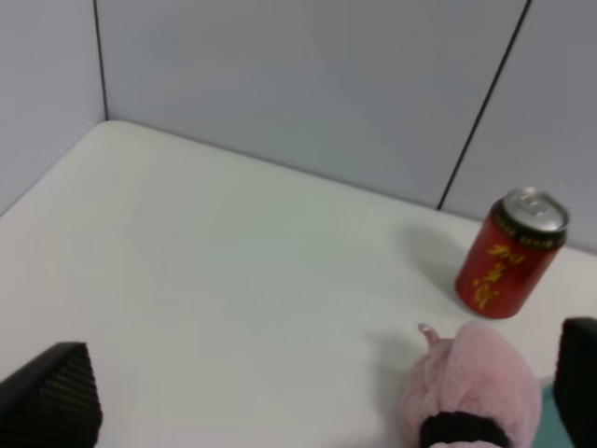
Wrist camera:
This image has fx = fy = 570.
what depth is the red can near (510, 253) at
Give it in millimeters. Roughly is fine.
Depth: 471 mm.
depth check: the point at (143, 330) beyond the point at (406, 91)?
No.
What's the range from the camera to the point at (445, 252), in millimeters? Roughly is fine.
579 mm or so.
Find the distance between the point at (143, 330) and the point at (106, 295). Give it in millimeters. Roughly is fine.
Roughly 48 mm in a straight line.
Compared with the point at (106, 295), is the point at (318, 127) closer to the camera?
No.
